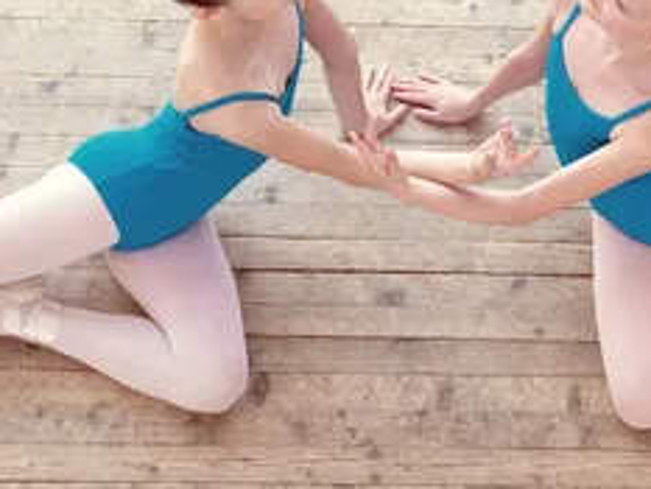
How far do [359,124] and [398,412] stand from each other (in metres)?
0.46

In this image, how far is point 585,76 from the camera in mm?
2163

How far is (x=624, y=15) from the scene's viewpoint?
1960 millimetres

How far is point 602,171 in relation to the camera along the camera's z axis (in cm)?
210

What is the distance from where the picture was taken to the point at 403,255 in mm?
2564

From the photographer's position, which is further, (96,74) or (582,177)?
(96,74)

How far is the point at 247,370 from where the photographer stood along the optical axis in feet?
7.92

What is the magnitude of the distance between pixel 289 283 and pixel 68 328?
0.37m

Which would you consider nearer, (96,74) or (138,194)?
(138,194)

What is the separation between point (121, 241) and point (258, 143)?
35 centimetres

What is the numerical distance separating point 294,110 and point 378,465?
0.66 metres

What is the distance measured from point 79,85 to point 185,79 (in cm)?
66

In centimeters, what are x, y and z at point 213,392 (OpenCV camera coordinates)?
(-17, 23, 237)

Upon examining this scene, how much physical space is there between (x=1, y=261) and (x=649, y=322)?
0.99 meters

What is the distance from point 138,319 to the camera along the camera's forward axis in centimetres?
242

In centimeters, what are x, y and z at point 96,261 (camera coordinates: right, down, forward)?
(-38, 3, 256)

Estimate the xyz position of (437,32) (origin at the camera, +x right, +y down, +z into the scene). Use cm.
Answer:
(20, -38, 276)

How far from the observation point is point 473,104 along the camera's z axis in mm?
2608

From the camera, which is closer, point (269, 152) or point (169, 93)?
point (269, 152)

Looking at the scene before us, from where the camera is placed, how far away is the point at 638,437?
7.92ft

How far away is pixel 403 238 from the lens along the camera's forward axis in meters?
2.58
